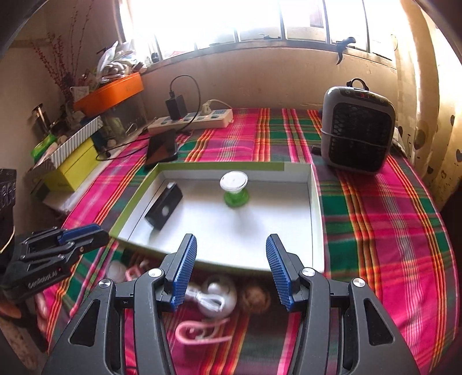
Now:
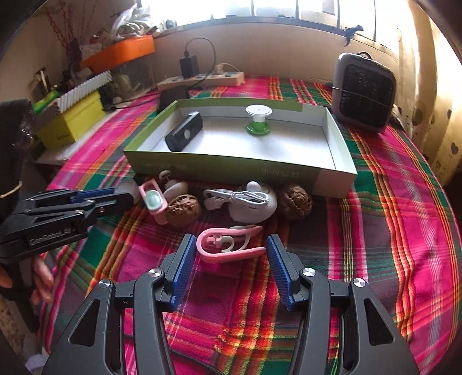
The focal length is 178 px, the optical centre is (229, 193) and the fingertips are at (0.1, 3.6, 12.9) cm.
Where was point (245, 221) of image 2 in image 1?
[212, 316]
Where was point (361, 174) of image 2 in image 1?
[342, 246]
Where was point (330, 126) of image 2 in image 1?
[313, 190]
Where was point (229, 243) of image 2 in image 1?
[201, 331]
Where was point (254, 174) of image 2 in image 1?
[219, 270]
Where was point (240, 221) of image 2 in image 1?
[208, 315]
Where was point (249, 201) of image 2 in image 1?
[208, 306]
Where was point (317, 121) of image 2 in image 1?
[302, 178]
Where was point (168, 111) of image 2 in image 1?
[149, 179]
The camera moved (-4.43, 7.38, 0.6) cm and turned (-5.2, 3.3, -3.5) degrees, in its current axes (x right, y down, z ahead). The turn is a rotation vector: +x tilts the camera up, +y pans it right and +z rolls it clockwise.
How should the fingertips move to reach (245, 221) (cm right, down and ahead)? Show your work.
Same point in image 1: (212, 316)
Lens distortion: too large to triangulate
Depth by eye: about 13.5 cm
Right of the camera = (x - centre x) * depth / focal length = (245 - 229) * 13.5 / 178 = 1.2 cm
Down from the camera = (y - centre y) * depth / focal length = (221 - 193) * 13.5 / 178 = 2.1 cm
Offset = (right, down, depth) - fingertips = (1.2, 2.1, 13.5) - (0.1, 3.6, 12.9) = (1.1, -1.5, 0.6) cm
Between the fingers? maybe
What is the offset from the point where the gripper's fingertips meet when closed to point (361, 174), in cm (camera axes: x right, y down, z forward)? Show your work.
Same point in image 1: (342, 246)
Lens distortion: too large to triangulate
Depth by eye: about 17.0 cm
Right of the camera: about 15.8 cm
Down from the camera: about -2.4 cm
Offset = (right, down, depth) - fingertips = (15.8, -2.4, 17.0) - (0.1, 3.6, 12.9) = (15.7, -6.0, 4.1) cm
Between the fingers? no
